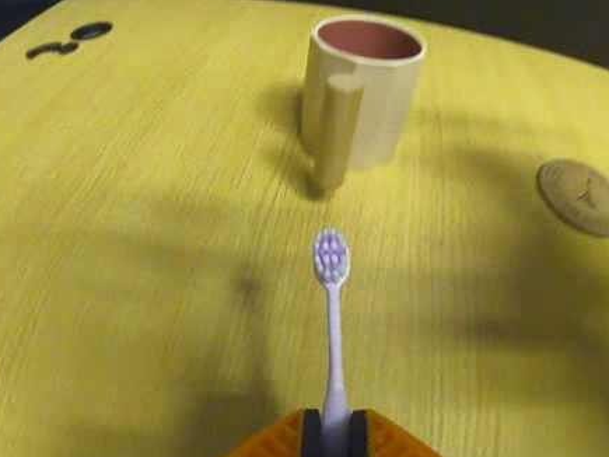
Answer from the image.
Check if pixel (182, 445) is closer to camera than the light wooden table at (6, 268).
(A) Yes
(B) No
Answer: A
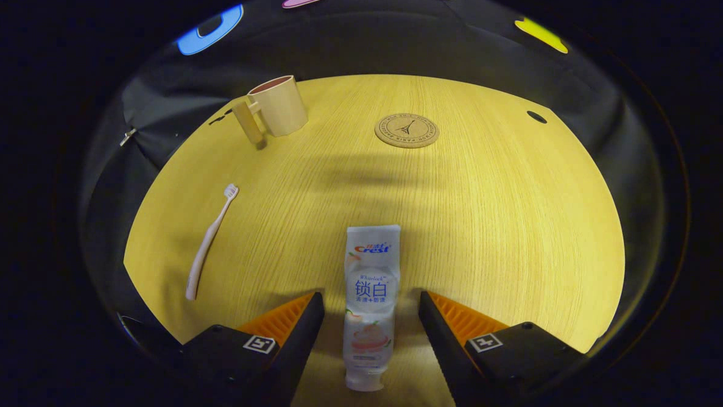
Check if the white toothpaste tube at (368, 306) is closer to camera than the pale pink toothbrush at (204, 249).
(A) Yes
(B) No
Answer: A
